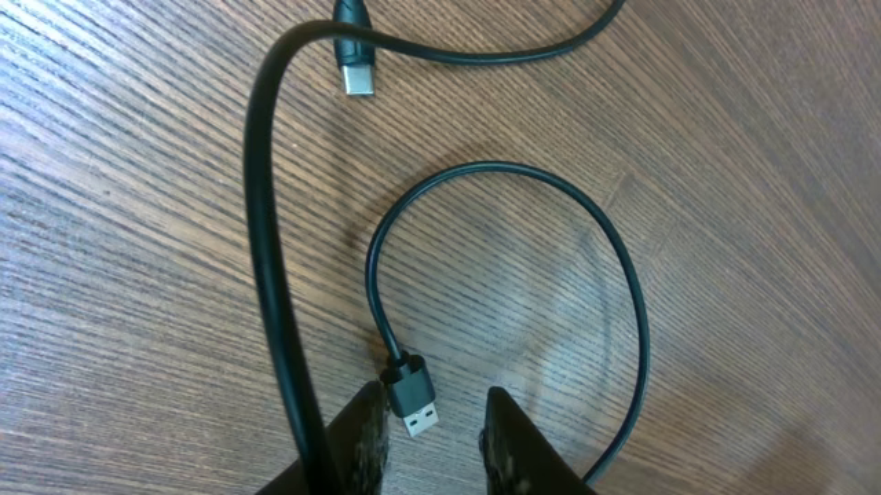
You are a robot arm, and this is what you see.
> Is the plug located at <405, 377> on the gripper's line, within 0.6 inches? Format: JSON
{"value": false}
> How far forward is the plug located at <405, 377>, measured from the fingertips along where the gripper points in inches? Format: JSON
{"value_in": 1.5}
